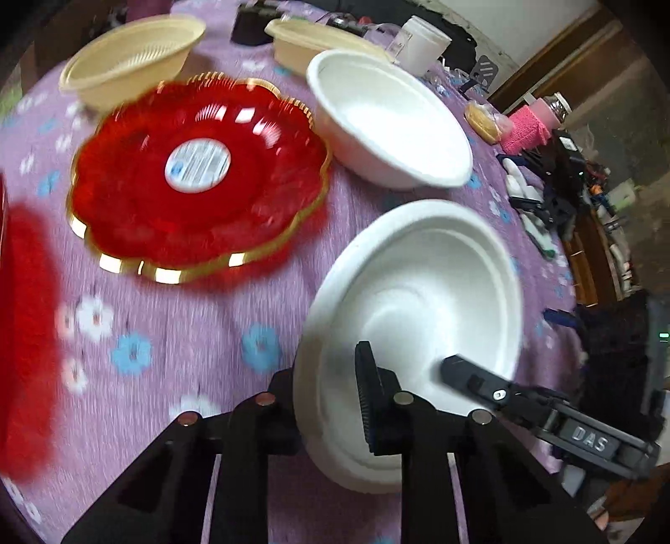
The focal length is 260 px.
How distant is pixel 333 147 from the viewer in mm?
157

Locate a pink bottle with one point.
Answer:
(532, 126)

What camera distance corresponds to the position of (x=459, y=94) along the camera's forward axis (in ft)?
1.26

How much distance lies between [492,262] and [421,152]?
130mm

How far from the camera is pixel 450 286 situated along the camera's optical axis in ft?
0.47

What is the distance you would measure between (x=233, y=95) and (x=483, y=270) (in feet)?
0.68

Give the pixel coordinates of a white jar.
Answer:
[423,42]

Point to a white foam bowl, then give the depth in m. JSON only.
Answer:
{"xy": [423, 310], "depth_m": 0.146}

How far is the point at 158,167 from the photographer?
127mm

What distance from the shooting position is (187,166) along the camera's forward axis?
13.6 centimetres

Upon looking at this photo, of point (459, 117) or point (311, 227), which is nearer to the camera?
point (311, 227)

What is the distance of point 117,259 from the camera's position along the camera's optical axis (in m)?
0.09

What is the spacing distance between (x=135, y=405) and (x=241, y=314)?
78 millimetres

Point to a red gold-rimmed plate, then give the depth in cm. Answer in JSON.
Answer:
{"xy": [197, 176], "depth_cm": 13.7}

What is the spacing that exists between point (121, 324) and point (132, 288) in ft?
0.07

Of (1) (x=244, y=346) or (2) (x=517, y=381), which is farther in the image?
(2) (x=517, y=381)

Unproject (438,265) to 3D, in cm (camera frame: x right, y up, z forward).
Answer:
(5.8, 0.9, 13.5)

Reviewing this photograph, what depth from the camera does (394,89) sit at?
19.2 centimetres

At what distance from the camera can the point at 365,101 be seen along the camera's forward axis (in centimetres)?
19.8

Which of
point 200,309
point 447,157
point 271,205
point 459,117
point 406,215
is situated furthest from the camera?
point 459,117

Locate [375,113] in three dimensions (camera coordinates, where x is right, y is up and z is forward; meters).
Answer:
(0.040, 0.161, 0.206)
